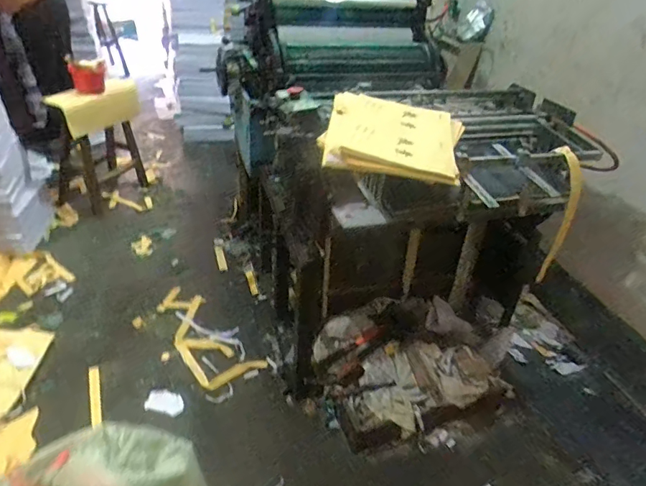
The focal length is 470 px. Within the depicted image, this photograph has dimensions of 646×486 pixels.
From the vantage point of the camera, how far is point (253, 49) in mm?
2079

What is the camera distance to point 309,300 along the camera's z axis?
1.62m

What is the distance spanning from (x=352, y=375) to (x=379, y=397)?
11.8 centimetres

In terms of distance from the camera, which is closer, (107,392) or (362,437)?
(362,437)

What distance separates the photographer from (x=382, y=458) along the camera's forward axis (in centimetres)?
152.1

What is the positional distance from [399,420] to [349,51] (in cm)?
143.1

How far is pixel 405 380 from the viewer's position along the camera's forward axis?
162.6cm

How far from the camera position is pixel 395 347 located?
166.0cm

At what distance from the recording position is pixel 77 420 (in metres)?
1.60

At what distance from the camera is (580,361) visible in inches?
78.04

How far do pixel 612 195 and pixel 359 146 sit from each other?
1.29 m

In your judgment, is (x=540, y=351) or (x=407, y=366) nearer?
(x=407, y=366)

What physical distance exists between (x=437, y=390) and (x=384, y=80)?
1.22m

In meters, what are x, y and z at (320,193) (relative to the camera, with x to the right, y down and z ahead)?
(-0.007, -0.134, 1.276)

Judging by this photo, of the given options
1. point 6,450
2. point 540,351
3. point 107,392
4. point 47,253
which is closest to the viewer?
point 6,450

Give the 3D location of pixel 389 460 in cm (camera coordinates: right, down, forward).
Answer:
(21.6, 70.7, 152.1)

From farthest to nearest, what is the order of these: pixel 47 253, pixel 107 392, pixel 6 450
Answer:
1. pixel 47 253
2. pixel 107 392
3. pixel 6 450

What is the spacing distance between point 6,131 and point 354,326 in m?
1.95

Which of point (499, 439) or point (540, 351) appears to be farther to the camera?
point (540, 351)

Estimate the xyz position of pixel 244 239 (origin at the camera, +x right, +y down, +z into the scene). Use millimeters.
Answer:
(-445, -18, 2643)

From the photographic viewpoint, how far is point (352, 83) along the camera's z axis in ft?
6.23

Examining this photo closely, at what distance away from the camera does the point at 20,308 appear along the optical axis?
6.786 ft

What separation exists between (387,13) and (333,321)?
56.69 inches
